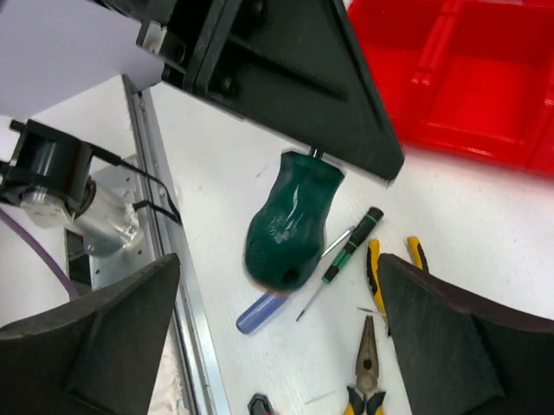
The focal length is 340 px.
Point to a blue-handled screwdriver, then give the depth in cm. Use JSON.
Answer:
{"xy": [260, 314], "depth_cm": 35.0}

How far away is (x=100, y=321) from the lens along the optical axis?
85 mm

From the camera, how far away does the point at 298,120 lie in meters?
0.130

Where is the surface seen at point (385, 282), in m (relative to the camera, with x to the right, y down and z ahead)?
(0.042, 0.029, 0.137)

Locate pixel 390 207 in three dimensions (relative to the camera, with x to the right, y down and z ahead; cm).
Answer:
(12.2, -0.2, 37.9)

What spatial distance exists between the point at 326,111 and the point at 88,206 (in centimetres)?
33.2

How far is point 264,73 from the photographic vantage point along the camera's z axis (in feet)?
0.421

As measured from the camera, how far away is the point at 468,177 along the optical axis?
1.223 feet

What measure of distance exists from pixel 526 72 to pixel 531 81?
0.077 feet

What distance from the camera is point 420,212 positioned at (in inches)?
14.52

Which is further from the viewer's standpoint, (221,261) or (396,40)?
(396,40)

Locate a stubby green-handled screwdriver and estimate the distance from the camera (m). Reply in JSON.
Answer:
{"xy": [290, 226], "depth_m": 0.134}

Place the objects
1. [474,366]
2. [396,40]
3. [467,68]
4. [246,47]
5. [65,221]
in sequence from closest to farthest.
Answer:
1. [474,366]
2. [246,47]
3. [65,221]
4. [467,68]
5. [396,40]

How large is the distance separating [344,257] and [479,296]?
0.265 metres

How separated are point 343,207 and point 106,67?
0.472m

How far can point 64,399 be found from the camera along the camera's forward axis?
71mm

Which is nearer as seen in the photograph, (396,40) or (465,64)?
(465,64)

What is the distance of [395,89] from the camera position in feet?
1.455

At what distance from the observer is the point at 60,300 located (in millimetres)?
425
